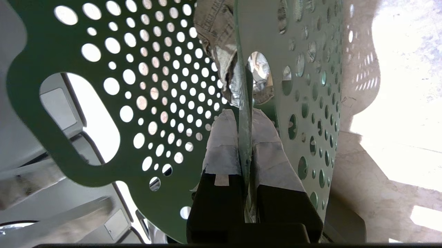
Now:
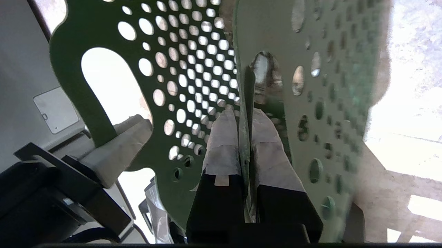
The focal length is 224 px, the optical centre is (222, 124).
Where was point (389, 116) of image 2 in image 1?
[393, 125]
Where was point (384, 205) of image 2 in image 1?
[386, 215]
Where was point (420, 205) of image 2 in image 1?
[423, 216]
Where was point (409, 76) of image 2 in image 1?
[414, 86]
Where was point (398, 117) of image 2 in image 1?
[402, 127]
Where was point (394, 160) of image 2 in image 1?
[397, 170]
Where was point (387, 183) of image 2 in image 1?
[389, 193]
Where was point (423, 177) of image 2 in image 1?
[427, 188]
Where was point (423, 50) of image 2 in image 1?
[430, 59]
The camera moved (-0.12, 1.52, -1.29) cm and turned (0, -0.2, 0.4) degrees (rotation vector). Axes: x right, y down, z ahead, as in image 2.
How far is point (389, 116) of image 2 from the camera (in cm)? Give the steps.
Same point in image 1: (393, 125)
Lens distortion: small
Corrected for the turn = (393, 125) rotated by (0, 0.2, -0.4) degrees = (394, 124)
Shift in y = 124 - 116 = 8 px, too small to triangulate
Depth ≈ 39.8 cm
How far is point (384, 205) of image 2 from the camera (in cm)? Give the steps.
Same point in image 1: (386, 215)
Lens distortion: small
Corrected for the turn = (386, 215) rotated by (0, 0.2, -0.4) degrees = (388, 214)
Shift in y = 214 - 205 = 9 px, too small to triangulate
Depth ≈ 51.0 cm
